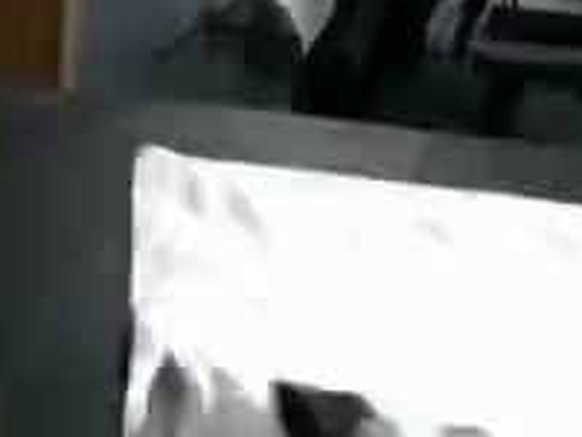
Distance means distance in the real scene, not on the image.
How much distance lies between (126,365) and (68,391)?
26 mm

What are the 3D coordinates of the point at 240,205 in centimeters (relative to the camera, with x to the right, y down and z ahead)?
(-2.6, -0.7, 46.2)

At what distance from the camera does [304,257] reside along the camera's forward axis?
0.429 m

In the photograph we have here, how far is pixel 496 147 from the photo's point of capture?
59.6cm

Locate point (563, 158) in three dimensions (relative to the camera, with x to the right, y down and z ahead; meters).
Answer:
(0.152, -0.035, 0.595)

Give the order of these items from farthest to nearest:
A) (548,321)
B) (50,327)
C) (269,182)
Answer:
(269,182), (548,321), (50,327)

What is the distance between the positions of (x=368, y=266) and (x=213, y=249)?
0.067 m

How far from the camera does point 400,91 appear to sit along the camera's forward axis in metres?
1.691

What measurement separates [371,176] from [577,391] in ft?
0.604

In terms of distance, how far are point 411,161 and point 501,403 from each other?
218mm

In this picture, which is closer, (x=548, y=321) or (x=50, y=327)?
(x=50, y=327)

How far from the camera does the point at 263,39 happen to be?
3.822 metres

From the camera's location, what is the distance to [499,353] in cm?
38.6

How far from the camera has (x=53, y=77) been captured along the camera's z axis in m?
1.049

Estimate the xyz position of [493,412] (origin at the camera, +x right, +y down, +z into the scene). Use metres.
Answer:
(0.067, 0.066, 0.351)

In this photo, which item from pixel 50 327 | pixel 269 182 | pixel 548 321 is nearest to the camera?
pixel 50 327

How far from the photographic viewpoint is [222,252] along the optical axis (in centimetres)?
42.1

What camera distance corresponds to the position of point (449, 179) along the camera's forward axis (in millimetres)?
539

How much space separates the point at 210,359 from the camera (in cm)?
33.9

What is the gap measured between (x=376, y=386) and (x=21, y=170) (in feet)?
0.690

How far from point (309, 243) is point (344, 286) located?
37 mm
